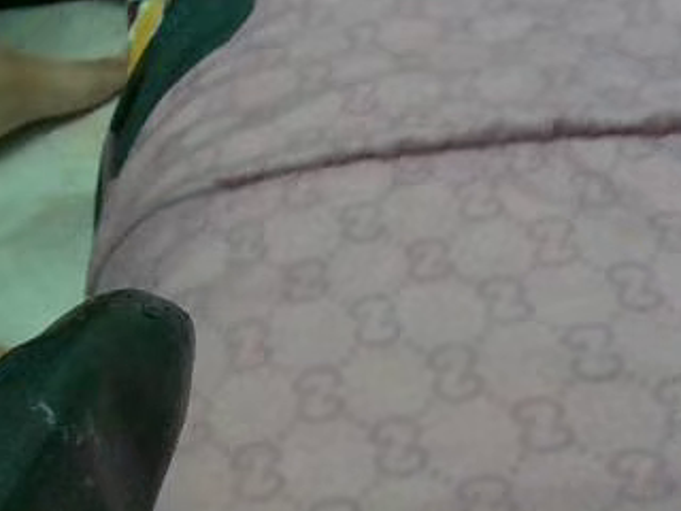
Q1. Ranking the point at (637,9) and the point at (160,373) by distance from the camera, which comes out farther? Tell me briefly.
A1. The point at (637,9) is deeper.

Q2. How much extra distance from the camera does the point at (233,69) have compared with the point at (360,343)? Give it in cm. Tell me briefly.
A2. Something like 9.8 centimetres.

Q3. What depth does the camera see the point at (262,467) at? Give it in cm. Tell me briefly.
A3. Close to 19.6 centimetres.

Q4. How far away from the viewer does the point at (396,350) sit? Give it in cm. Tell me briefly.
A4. Roughly 21.1 centimetres.

